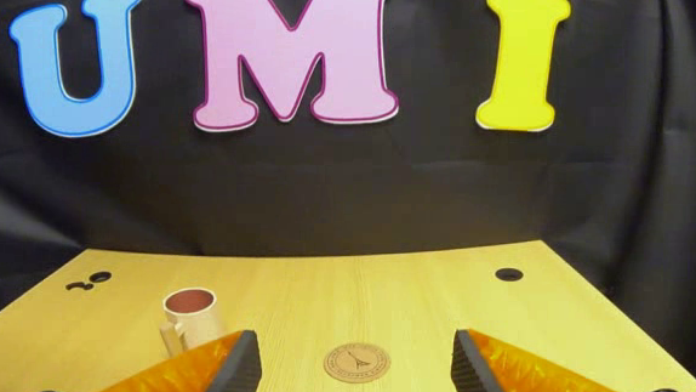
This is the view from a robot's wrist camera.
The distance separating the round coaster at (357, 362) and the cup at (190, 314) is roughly 229 millimetres.
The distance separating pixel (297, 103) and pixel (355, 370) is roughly 480 millimetres.
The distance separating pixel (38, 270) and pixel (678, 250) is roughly 1463 millimetres.
